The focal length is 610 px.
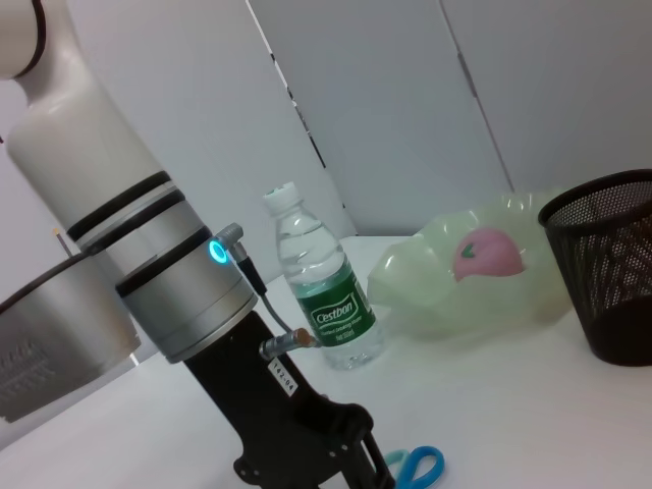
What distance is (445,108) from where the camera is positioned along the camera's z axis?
69.1 centimetres

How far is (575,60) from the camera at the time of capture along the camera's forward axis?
52.6 cm

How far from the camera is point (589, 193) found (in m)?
0.435

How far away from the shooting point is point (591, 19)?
0.495 m

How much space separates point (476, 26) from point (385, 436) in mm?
390

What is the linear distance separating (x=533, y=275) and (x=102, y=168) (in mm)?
336

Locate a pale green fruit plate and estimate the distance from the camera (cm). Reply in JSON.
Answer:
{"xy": [428, 290], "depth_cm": 63.1}

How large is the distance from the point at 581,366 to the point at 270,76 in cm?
69.1

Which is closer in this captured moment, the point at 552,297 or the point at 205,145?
the point at 552,297

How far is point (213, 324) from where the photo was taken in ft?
1.022

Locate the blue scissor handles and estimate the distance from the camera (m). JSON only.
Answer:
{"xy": [418, 467], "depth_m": 0.397}

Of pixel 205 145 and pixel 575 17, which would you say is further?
pixel 205 145

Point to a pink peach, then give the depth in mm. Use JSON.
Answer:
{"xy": [489, 253], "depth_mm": 577}

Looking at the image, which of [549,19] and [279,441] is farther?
[549,19]

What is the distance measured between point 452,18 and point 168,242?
42.9cm

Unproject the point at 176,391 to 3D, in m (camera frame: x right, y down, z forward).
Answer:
(-0.180, 0.168, 0.717)

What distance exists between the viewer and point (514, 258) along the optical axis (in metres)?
0.580

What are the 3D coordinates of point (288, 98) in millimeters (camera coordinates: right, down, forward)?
(-70, -234, 977)

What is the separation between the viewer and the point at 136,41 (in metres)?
0.869

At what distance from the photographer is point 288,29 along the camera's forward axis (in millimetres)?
879
